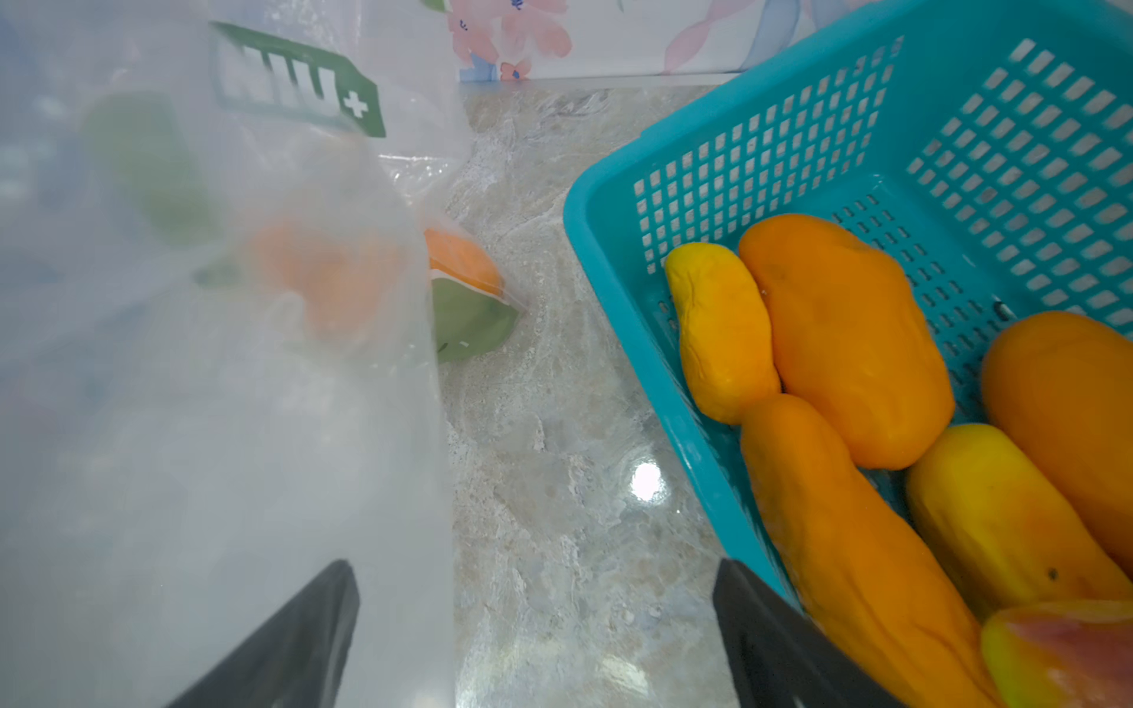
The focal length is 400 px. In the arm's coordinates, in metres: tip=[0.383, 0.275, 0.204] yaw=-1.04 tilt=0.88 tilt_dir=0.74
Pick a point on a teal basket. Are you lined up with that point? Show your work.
Teal basket: at (938, 126)
Going straight down, the gripper lands at: (611, 549)
Gap right in the picture ≈ 0.226 m
Gap up in the picture ≈ 0.236 m
Picture right, in the arm's axes = (cos(yaw), sin(yaw)) = (cos(-1.04), sin(-1.04)) = (0.506, -0.862)
Picture up, in the arm's axes = (-sin(yaw), cos(yaw)) = (0.862, 0.506)
Move = gap right * picture right + gap up * picture up = 0.226 * (0.506, -0.862) + 0.236 * (0.862, 0.506) = (0.318, -0.075) m
Target = tip + move = (0.383, 0.275) + (0.318, -0.075) = (0.701, 0.200) m
Distance to move = sqrt(0.318^2 + (-0.075)^2) = 0.327 m
Lined up (within 0.02 m)? 0.327 >= 0.02, so no
